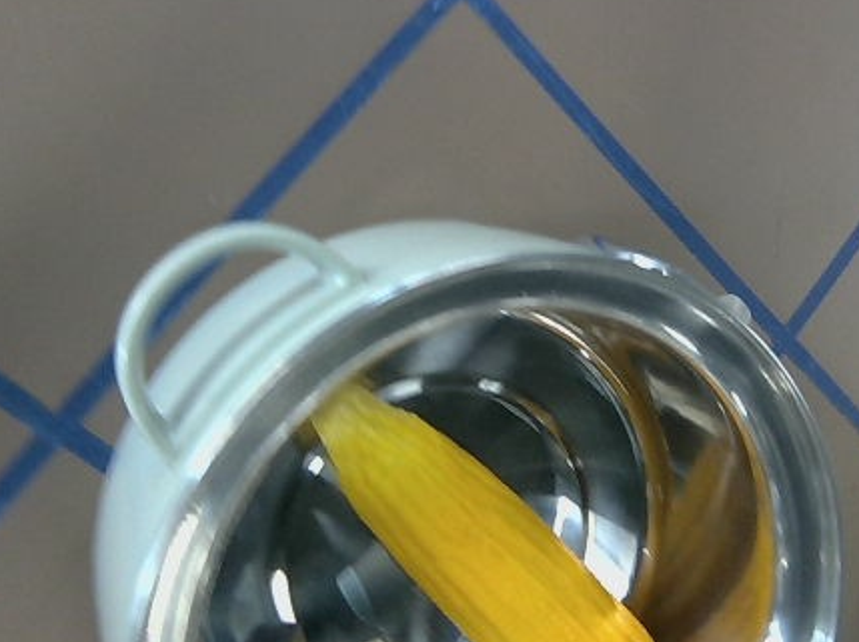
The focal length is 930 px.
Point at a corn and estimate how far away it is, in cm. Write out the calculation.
Pixel: (471, 545)
Edges: (439, 605), (535, 514)
Span in pixels = √((535 − 439)² + (605 − 514)²) = 132 px
Actual span ≈ 4.6 cm
Depth = focal length × actual span / span in pixels = 930 × 4.6 / 132 = 32.4 cm
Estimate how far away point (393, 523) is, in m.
0.32
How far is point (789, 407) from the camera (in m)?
0.32
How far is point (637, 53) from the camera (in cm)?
42.2
